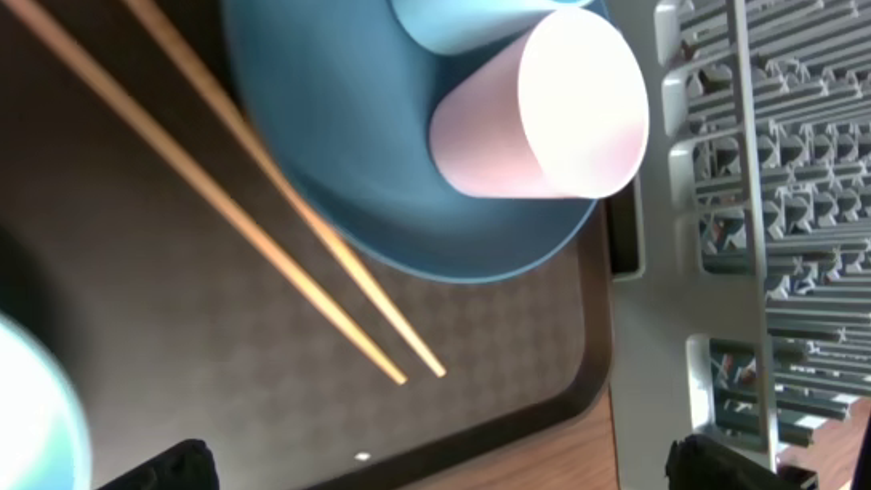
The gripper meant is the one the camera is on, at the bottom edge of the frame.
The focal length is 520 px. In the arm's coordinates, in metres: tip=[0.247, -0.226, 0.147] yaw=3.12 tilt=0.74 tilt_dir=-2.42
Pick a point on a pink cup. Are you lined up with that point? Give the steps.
Pink cup: pixel (540, 124)
Going straight down, the gripper lands at: (239, 364)
Error right in the picture ≈ 0.089 m
Error up in the picture ≈ 0.097 m
Picture right, in the arm's axes = (cos(yaw), sin(yaw)) = (cos(3.12), sin(3.12)) = (-1.000, 0.022)
Picture up, in the arm's axes = (-sin(yaw), cos(yaw)) = (-0.022, -1.000)
Move = error right * picture right + error up * picture up = 0.089 * (-1.000, 0.022) + 0.097 * (-0.022, -1.000) = (-0.091, -0.095) m
Target = tip + move = (0.247, -0.226) + (-0.091, -0.095) = (0.156, -0.321) m
Length of the move = sqrt((-0.091)^2 + (-0.095)^2) = 0.132 m
Lined up (within 0.02 m)? 0.132 >= 0.02, so no
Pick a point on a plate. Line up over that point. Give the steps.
Plate: pixel (345, 87)
Going straight down, the gripper lands at: (239, 364)
Error right in the picture ≈ 0.044 m
Error up in the picture ≈ 0.127 m
Picture right, in the arm's axes = (cos(yaw), sin(yaw)) = (cos(3.12), sin(3.12)) = (-1.000, 0.022)
Picture up, in the arm's axes = (-sin(yaw), cos(yaw)) = (-0.022, -1.000)
Move = error right * picture right + error up * picture up = 0.044 * (-1.000, 0.022) + 0.127 * (-0.022, -1.000) = (-0.047, -0.126) m
Target = tip + move = (0.247, -0.226) + (-0.047, -0.126) = (0.200, -0.352) m
Length of the move = sqrt((-0.047)^2 + (-0.126)^2) = 0.134 m
Lined up before moving (within 0.02 m)? 0.134 >= 0.02, so no
